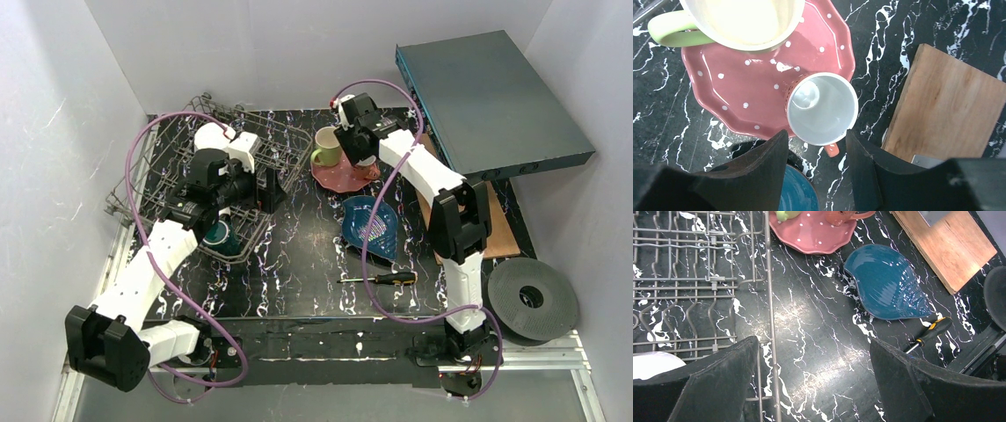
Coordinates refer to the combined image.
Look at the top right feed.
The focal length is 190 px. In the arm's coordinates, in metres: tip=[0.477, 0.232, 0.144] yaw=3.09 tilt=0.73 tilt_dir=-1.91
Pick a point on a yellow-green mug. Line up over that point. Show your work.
Yellow-green mug: at (743, 22)
Spot straight below the gripper: (793, 108)
Offset right in the image: about -0.045 m
Offset up in the image: about 0.081 m
Image right, in the arm's axes = (cos(yaw), sin(yaw)) = (cos(3.09), sin(3.09)) = (-0.999, 0.052)
Image up, in the arm's axes = (-sin(yaw), cos(yaw)) = (-0.052, -0.999)
Move = offset right * image right + offset up * image up = -0.045 * (-0.999, 0.052) + 0.081 * (-0.052, -0.999) = (0.041, -0.083) m
Goal = tip + move = (0.477, 0.232) + (0.041, -0.083) = (0.518, 0.149) m
Distance to move = sqrt(0.041^2 + (-0.083)^2) = 0.093 m
Lined up before the move (within 0.02 m)? 0.093 >= 0.02, so no
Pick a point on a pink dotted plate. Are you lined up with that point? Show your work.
Pink dotted plate: at (734, 92)
Spot straight below the gripper: (793, 108)
Offset right in the image: about -0.070 m
Offset up in the image: about 0.020 m
Image right, in the arm's axes = (cos(yaw), sin(yaw)) = (cos(3.09), sin(3.09)) = (-0.999, 0.052)
Image up, in the arm's axes = (-sin(yaw), cos(yaw)) = (-0.052, -0.999)
Move = offset right * image right + offset up * image up = -0.070 * (-0.999, 0.052) + 0.020 * (-0.052, -0.999) = (0.069, -0.024) m
Goal = tip + move = (0.477, 0.232) + (0.069, -0.024) = (0.546, 0.208) m
Distance to move = sqrt(0.069^2 + (-0.024)^2) = 0.073 m
Lined up (within 0.02 m)? 0.073 >= 0.02, so no
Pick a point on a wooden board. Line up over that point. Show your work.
Wooden board: at (950, 105)
Spot straight below the gripper: (793, 108)
Offset right in the image: about 0.271 m
Offset up in the image: about -0.010 m
Image right, in the arm's axes = (cos(yaw), sin(yaw)) = (cos(3.09), sin(3.09)) = (-0.999, 0.052)
Image up, in the arm's axes = (-sin(yaw), cos(yaw)) = (-0.052, -0.999)
Move = offset right * image right + offset up * image up = 0.271 * (-0.999, 0.052) + (-0.010) * (-0.052, -0.999) = (-0.270, 0.024) m
Goal = tip + move = (0.477, 0.232) + (-0.270, 0.024) = (0.207, 0.256) m
Distance to move = sqrt((-0.270)^2 + 0.024^2) = 0.271 m
Lined up before the move (within 0.02 m)? 0.271 >= 0.02, so no
